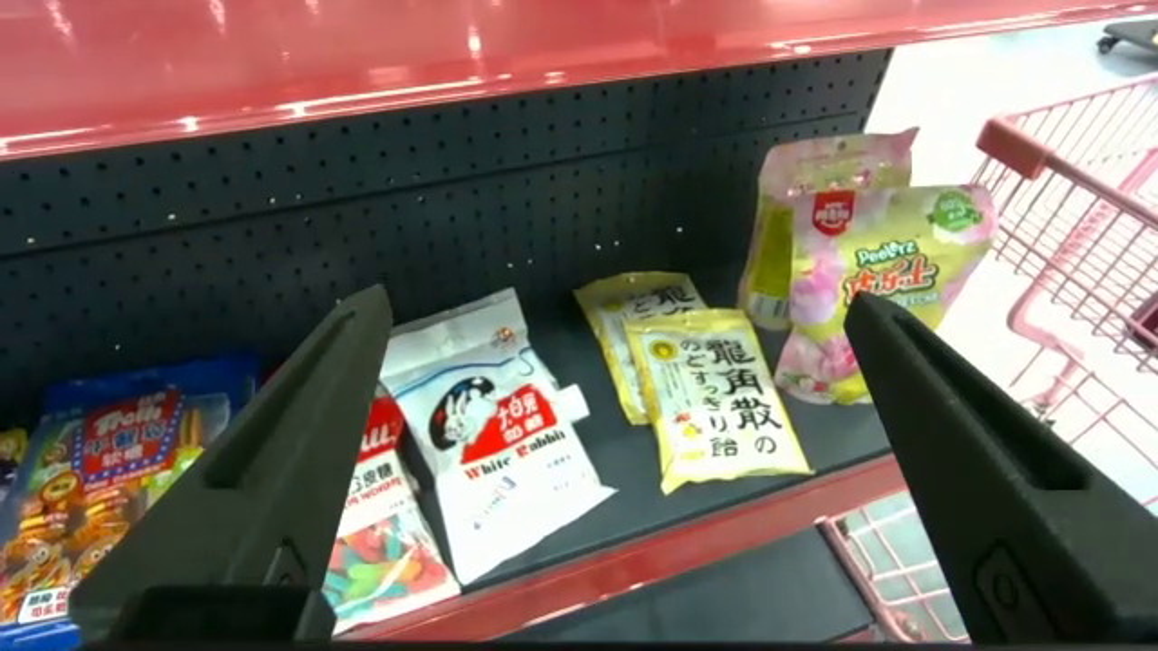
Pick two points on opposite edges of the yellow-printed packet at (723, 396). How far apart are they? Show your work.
Physical span ≈ 12.5 cm
Endpoints: (648, 413), (773, 386)
Span in pixels = √((773 − 648)² + (413 − 386)²) = 128 px
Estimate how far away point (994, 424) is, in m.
0.09
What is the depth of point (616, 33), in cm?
17.0
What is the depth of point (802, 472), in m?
0.52
